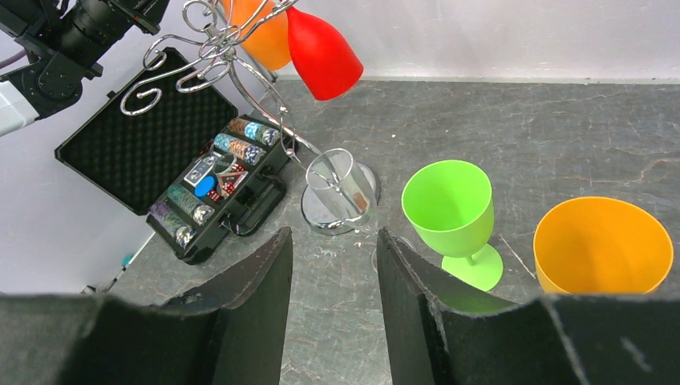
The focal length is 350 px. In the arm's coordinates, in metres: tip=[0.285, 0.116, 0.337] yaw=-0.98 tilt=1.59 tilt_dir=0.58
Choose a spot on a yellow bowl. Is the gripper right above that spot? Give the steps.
Yellow bowl: at (603, 244)
Spot straight below the gripper: (460, 384)
Error right in the picture ≈ 0.154 m
Error up in the picture ≈ 0.071 m
Picture right, in the arm's axes = (cos(yaw), sin(yaw)) = (cos(-0.98), sin(-0.98)) = (0.557, -0.830)
Picture up, in the arm's axes = (-sin(yaw), cos(yaw)) = (0.830, 0.557)
Move = error right * picture right + error up * picture up = 0.154 * (0.557, -0.830) + 0.071 * (0.830, 0.557) = (0.145, -0.088) m
Target = tip + move = (0.285, 0.116) + (0.145, -0.088) = (0.430, 0.028) m
Length of the move = sqrt(0.145^2 + (-0.088)^2) = 0.170 m
Lined up (within 0.02 m)? 0.170 >= 0.02, so no
